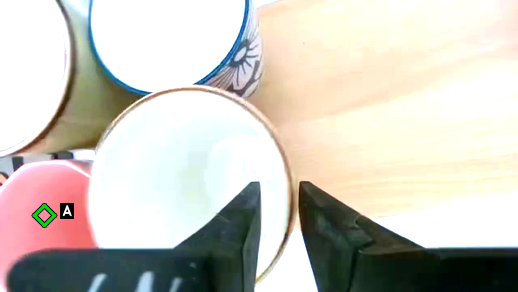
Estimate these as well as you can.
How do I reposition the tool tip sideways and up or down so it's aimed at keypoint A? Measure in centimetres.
14.8 to the left, 4.1 down
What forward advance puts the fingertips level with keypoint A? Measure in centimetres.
4.4
